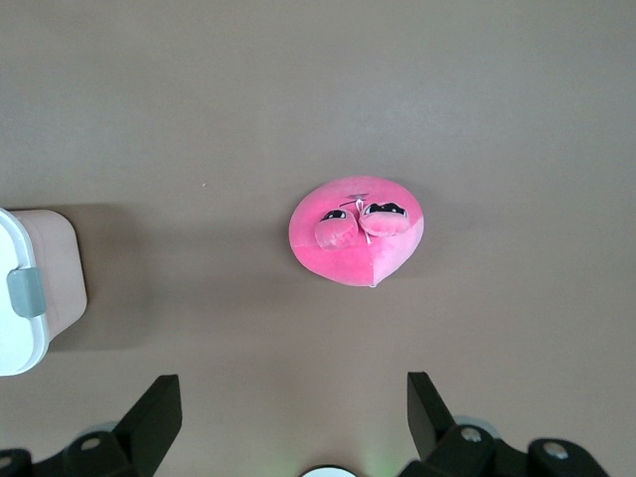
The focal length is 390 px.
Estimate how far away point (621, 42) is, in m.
0.552
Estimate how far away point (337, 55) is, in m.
0.571
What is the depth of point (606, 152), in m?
0.581
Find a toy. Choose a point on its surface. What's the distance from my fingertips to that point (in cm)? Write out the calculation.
Where the fingertips would meet: pixel (295, 380), depth ≈ 16.4 cm
Toy: pixel (356, 231), depth ≈ 44.1 cm
Ahead = object depth − fingertip depth = 44.1 − 16.4 = 27.7 cm
Right of the fingertips ≈ 5.2 cm
Down from the fingertips ≈ -7.0 cm
Distance = √(ahead² + right² + down²) = √(27.7² + 5.2² + (-7.0)²) = 29.0 cm
